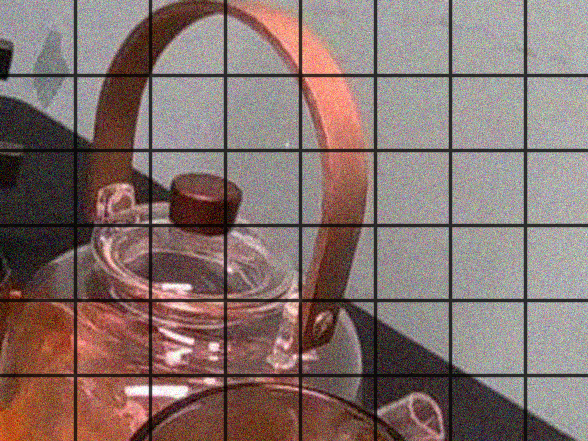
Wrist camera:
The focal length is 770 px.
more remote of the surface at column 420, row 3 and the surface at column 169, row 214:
the surface at column 420, row 3
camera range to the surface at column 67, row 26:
75.8 centimeters
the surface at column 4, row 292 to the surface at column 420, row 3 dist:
28.7 centimeters
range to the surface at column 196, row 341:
26.0 centimeters
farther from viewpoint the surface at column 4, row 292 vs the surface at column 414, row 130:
the surface at column 414, row 130
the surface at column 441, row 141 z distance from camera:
45.9 centimeters
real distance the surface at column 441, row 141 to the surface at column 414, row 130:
2.1 centimeters
